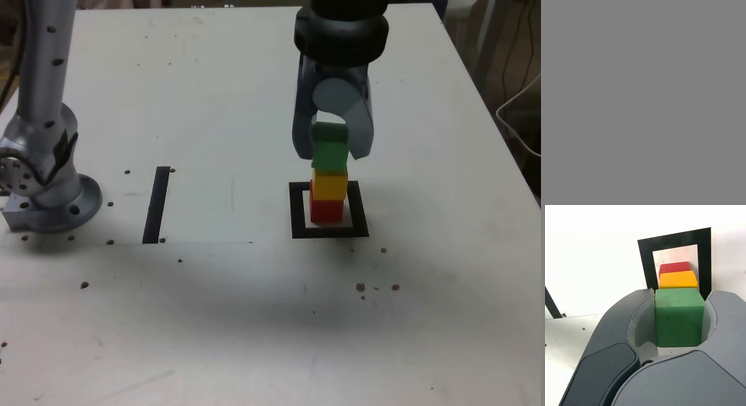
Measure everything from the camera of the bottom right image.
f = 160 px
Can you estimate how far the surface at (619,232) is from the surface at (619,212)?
2.4 cm
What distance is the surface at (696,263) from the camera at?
The camera is 22.8 cm from the surface at (696,263).
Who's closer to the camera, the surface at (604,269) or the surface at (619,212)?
The surface at (619,212) sits closer.
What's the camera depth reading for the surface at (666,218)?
Maybe 20.6 cm.
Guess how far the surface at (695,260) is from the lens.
The camera is 22.7 cm from the surface at (695,260).
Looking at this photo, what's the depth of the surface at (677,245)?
Somewhere near 22.0 cm.
